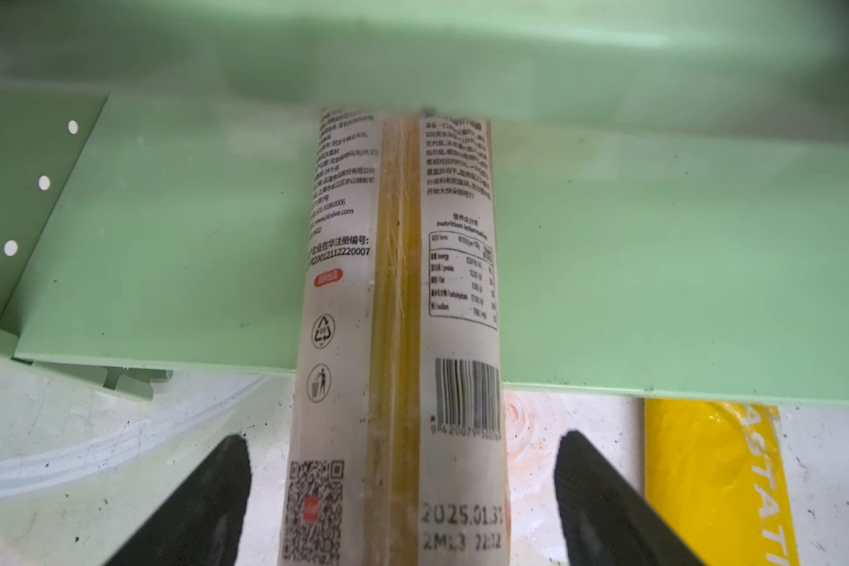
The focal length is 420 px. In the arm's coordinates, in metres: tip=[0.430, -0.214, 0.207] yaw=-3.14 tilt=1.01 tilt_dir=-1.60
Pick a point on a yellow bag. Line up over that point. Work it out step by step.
Yellow bag: pixel (715, 484)
Going straight down, the gripper lands at: (397, 470)
Offset right in the image ≈ 0.187 m
Offset up in the image ≈ -0.001 m
Image right, in the arm's axes = (cos(yaw), sin(yaw)) = (cos(-3.14), sin(-3.14)) = (-1.000, -0.002)
Image up, in the arm's axes = (-sin(yaw), cos(yaw)) = (0.002, -1.000)
Move = offset right * image right + offset up * image up = 0.187 * (-1.000, -0.002) + (-0.001) * (0.002, -1.000) = (-0.187, 0.001) m
New position = tip + move = (0.430, -0.214) + (-0.187, 0.001) = (0.243, -0.213) m
Distance to move = sqrt((-0.187)^2 + 0.001^2) = 0.187 m
Lined up before moving (within 0.02 m)? 0.187 >= 0.02, so no
